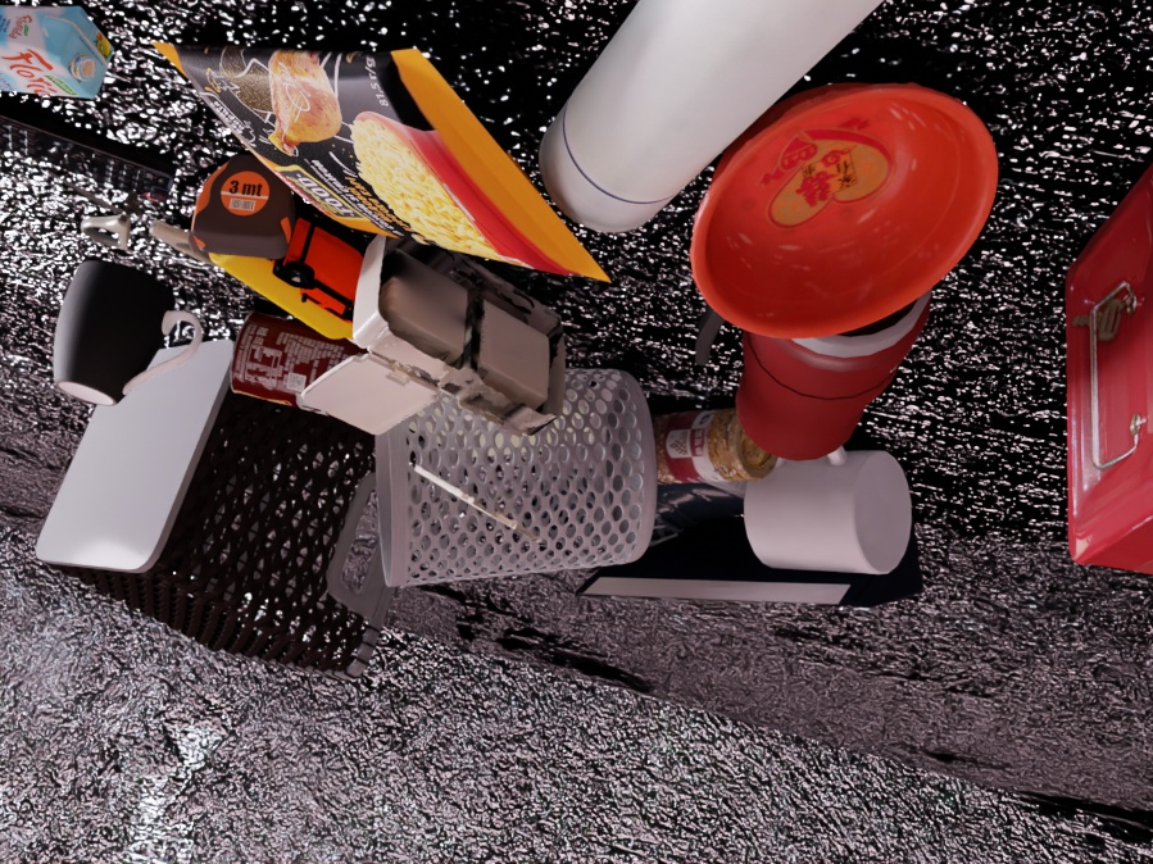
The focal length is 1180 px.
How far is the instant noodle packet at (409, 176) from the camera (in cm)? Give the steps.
Edges: (156, 44), (607, 279)
Actual size ≈ 25.4 cm
Size in the image = √((607 - 156)² + (279 - 44)²) = 509 px
Distance = focal length × actual size / size in the image = 1180 × 25.4 / 509 = 58.9 cm
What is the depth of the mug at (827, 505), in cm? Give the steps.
Edges: (743, 513), (912, 513)
Actual size ≈ 12.8 cm
Size in the image = 912 - 743 = 169 px
Distance = focal length × actual size / size in the image = 1180 × 12.8 / 169 = 89.4 cm
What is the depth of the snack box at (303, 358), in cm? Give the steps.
Edges: (244, 321), (361, 353)
Actual size ≈ 9.7 cm
Size in the image = √((361 - 244)² + (353 - 321)²) = 121 px
Distance = focal length × actual size / size in the image = 1180 × 9.7 / 121 = 94.6 cm
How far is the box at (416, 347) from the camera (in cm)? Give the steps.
Edges: (299, 397), (563, 397)
Actual size ≈ 16.3 cm
Size in the image = 563 - 299 = 264 px
Distance = focal length × actual size / size in the image = 1180 × 16.3 / 264 = 72.9 cm
